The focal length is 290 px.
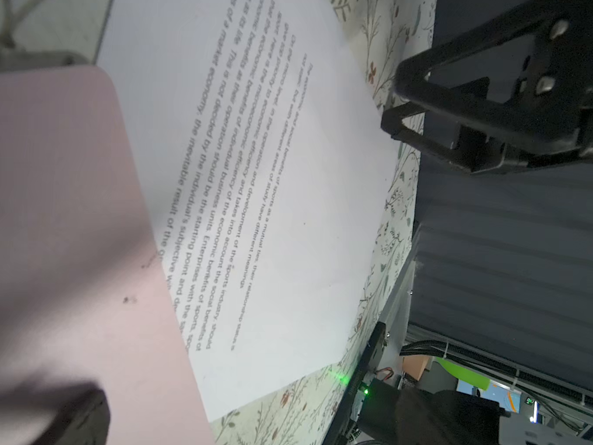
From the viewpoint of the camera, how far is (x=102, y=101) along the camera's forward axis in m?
0.07

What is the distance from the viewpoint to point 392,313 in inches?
19.63

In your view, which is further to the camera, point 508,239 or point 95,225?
point 508,239

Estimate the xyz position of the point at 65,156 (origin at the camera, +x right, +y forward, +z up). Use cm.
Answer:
(-5.8, 6.7, 1.6)

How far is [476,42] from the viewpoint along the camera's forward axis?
163 millimetres

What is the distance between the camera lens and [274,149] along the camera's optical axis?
5.67 inches

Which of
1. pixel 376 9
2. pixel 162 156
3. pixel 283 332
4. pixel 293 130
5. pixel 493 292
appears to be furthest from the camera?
pixel 493 292

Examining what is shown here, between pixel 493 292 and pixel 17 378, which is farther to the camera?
pixel 493 292

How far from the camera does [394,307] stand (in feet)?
1.62

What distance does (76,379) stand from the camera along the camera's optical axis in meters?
0.08

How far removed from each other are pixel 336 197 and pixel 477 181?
14.26 inches

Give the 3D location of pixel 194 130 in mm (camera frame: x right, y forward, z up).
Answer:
(-36, 101, 30)

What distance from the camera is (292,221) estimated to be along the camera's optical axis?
17.2 cm

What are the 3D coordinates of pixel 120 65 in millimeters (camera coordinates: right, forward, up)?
(-48, 76, 40)

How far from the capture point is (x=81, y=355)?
0.255 ft

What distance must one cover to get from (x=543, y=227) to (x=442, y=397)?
290 mm

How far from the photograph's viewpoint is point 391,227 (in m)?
0.38

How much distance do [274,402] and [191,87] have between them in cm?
18.9

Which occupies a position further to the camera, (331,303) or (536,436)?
(536,436)

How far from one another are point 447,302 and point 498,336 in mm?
105

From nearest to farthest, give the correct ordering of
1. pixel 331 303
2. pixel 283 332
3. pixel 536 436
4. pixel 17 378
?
pixel 17 378 → pixel 283 332 → pixel 331 303 → pixel 536 436

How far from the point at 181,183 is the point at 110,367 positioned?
2.46 inches

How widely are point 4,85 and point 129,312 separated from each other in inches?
2.58
